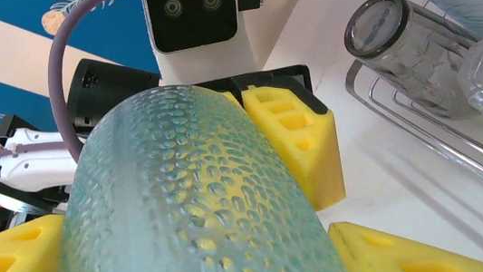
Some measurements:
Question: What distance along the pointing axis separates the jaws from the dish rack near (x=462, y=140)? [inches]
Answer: 9.6 inches

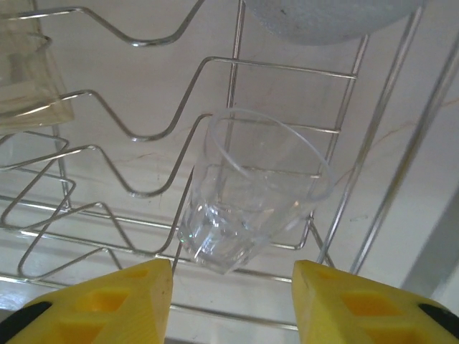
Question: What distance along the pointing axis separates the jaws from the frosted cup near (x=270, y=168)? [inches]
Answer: 4.4 inches

